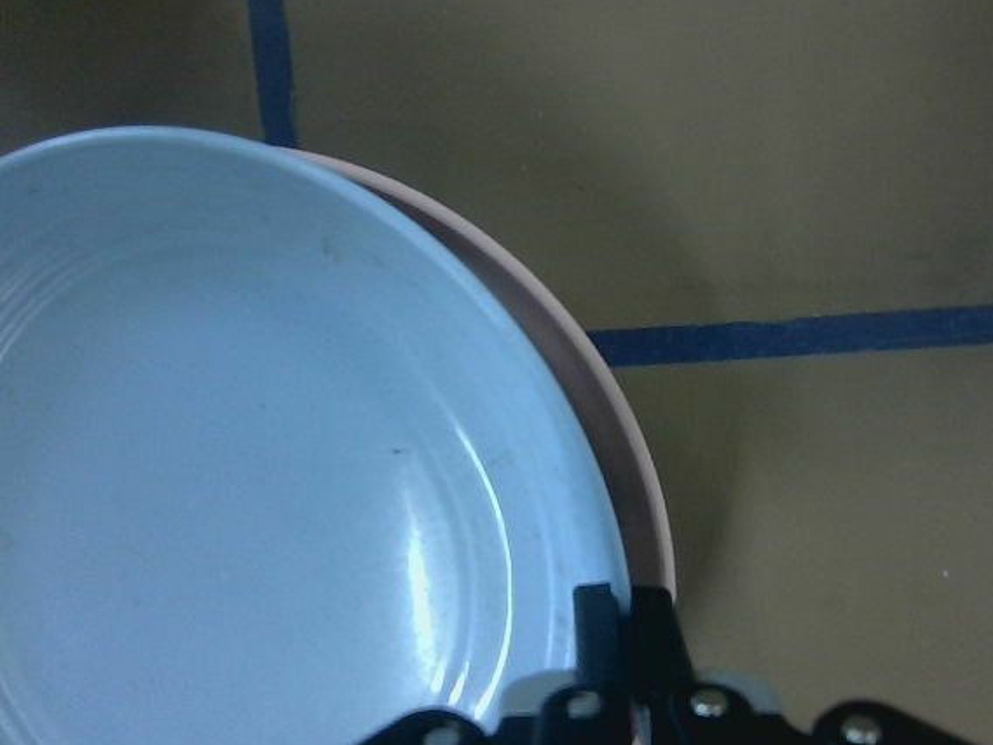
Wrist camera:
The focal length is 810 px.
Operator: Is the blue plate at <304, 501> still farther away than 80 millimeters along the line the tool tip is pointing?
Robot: no
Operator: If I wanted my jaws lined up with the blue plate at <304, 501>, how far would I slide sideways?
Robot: It's 7.5 centimeters left.
